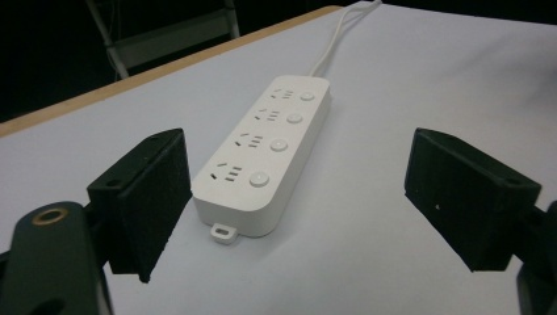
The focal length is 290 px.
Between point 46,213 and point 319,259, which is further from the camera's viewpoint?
point 319,259

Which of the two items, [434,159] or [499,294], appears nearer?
[434,159]

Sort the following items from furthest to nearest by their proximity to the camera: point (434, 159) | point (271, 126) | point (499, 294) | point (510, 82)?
point (510, 82)
point (271, 126)
point (499, 294)
point (434, 159)

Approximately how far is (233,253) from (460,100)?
0.991 feet

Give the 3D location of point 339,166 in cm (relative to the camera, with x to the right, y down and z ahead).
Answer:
(5.7, 0.8, 26.5)

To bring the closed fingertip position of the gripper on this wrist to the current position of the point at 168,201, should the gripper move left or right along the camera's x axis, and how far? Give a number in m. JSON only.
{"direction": "left", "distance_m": 0.039}

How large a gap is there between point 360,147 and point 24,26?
174.4cm

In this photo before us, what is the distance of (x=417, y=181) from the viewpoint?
0.098 m

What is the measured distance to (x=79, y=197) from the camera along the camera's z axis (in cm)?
26.7

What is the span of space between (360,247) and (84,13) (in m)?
1.745

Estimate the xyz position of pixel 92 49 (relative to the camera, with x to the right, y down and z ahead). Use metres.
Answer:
(-0.980, -0.573, 1.490)

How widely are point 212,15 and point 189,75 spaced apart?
1.639m

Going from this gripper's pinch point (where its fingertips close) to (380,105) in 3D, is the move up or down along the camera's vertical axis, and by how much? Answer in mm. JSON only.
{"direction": "up", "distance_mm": 57}

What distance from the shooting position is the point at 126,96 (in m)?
0.426

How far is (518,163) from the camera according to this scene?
245mm

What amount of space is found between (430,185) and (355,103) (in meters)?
0.268

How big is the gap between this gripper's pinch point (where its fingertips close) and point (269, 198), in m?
0.104

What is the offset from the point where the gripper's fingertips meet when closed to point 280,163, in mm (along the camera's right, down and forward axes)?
(-3, 9, 126)

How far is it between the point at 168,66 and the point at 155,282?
1.384ft

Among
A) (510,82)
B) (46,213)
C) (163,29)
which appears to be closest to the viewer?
(46,213)

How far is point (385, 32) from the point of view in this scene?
0.522 meters

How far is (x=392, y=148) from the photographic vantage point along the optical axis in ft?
0.903

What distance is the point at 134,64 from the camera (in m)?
1.707

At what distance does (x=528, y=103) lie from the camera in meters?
0.309

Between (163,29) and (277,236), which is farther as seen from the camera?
(163,29)

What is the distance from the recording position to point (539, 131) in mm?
273

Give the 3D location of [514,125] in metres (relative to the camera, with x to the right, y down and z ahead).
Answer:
(0.236, -0.033, 0.283)
